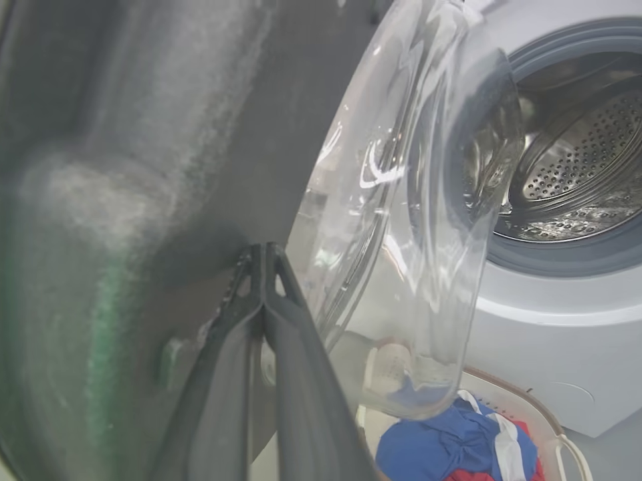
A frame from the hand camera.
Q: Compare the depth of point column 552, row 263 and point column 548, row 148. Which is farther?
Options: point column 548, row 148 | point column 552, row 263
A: point column 548, row 148
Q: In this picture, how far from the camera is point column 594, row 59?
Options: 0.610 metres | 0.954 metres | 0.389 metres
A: 0.389 metres
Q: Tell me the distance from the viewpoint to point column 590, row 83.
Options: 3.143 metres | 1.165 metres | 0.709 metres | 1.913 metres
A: 0.709 metres
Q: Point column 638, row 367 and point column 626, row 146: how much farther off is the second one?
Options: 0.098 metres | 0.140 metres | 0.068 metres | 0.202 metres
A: 0.202 metres
